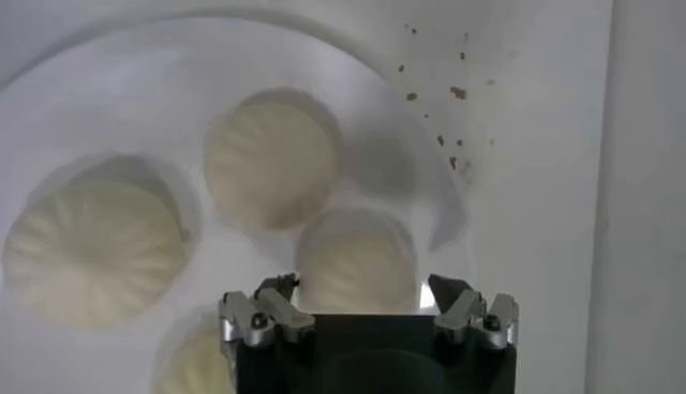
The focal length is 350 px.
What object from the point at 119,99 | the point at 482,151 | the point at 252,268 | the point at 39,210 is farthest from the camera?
the point at 482,151

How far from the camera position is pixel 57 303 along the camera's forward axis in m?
0.170

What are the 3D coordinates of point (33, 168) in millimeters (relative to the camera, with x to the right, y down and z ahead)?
(-169, -16, 187)

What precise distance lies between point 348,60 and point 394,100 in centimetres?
3.9

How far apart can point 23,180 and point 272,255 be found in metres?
0.141

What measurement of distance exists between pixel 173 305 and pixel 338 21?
0.724 ft

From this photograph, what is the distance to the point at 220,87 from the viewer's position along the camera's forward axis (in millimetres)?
215

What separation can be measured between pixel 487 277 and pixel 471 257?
0.125ft

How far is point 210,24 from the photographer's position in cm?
20.1

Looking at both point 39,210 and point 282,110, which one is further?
point 282,110

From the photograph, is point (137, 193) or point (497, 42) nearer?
point (137, 193)

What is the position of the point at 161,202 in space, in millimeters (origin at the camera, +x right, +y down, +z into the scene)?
(-111, 3, 209)

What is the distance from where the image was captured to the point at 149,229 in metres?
0.195

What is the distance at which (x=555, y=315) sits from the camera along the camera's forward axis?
306 millimetres

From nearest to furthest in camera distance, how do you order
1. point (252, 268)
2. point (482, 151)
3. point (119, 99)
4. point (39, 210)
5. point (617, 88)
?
point (39, 210), point (119, 99), point (252, 268), point (482, 151), point (617, 88)

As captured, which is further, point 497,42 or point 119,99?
point 497,42

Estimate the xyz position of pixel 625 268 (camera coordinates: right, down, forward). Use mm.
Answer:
(254, 64, 318)

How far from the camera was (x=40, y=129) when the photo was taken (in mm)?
185

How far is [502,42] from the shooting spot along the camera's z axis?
11.27 inches

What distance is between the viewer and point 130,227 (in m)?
0.188

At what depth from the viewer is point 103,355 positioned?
20.9 centimetres

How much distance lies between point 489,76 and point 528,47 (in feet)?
0.159

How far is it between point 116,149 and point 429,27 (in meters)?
0.232
